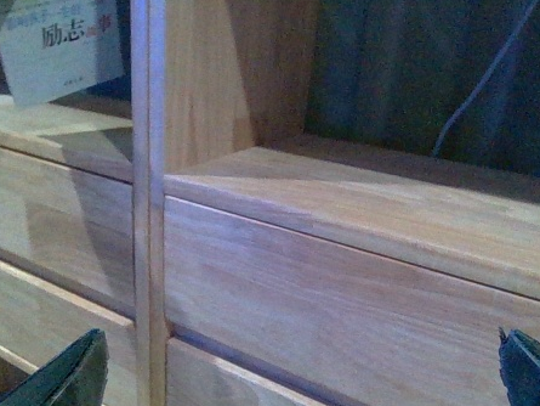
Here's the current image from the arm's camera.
The drawer fronts at x=358, y=295 lies at roughly 37.5 cm from the camera.
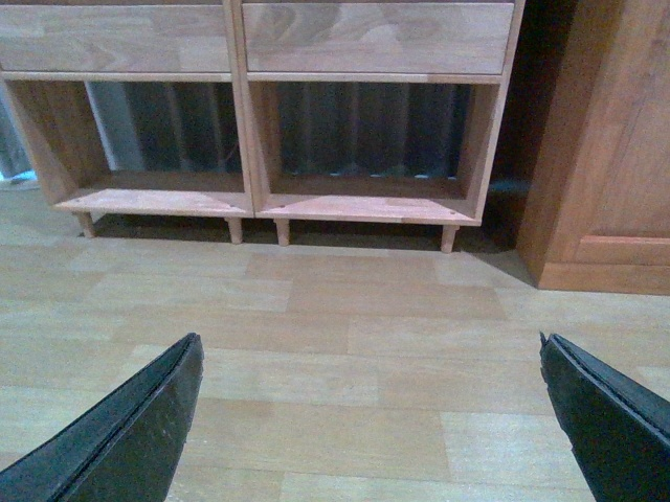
The brown wooden cabinet at x=602, y=157 lies at roughly 85.2 cm from the camera.
